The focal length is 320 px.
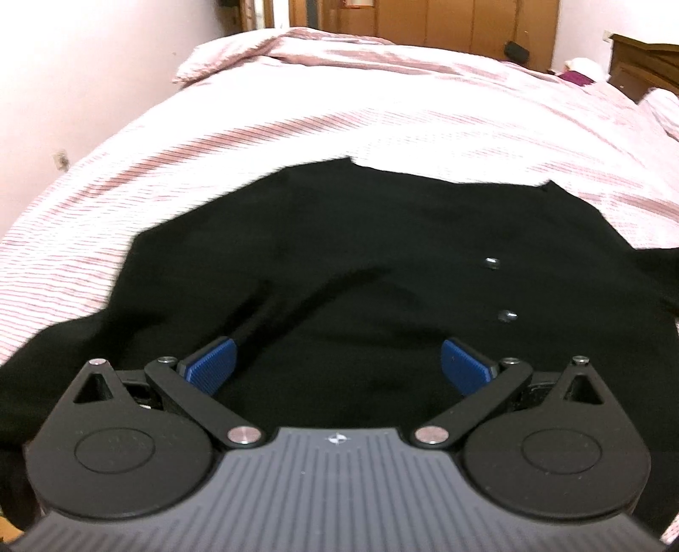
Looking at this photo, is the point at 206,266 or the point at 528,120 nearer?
the point at 206,266

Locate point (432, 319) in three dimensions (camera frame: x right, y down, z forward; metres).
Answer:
(0.064, 0.033, 0.214)

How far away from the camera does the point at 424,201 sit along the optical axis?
0.310m

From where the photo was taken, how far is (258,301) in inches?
8.55

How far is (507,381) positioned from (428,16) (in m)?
3.129

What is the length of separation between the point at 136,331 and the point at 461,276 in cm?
25.1

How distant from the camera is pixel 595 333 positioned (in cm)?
19.7

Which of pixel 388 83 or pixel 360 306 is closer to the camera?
pixel 360 306

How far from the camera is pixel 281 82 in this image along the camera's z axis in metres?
0.683

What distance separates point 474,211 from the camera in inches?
11.88

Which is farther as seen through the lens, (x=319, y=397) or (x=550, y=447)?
(x=319, y=397)

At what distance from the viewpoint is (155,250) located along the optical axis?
235mm

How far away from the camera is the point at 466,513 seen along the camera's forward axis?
0.127 ft

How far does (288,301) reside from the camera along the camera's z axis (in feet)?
0.723

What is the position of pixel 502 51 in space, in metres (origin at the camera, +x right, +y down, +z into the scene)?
(1.456, -1.979, 2.076)

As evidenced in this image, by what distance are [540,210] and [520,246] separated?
3.31 inches

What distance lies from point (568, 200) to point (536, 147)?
175mm
